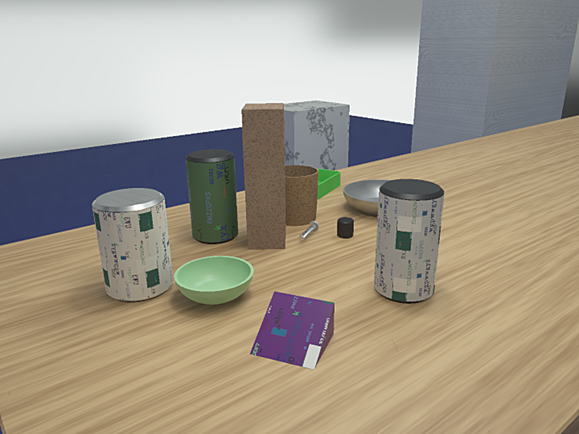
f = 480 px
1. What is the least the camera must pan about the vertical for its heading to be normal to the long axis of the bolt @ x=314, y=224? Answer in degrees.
66 degrees
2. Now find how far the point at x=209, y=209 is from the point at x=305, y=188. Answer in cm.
15 cm
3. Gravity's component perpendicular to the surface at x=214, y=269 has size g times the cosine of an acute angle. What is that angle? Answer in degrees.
56 degrees
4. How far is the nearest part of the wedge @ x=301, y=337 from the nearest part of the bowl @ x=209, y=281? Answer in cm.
4 cm
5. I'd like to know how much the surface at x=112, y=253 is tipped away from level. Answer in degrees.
90 degrees
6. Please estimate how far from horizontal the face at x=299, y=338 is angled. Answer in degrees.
31 degrees
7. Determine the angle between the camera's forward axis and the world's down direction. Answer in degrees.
70 degrees
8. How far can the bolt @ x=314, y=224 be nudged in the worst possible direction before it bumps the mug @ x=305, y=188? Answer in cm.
2 cm
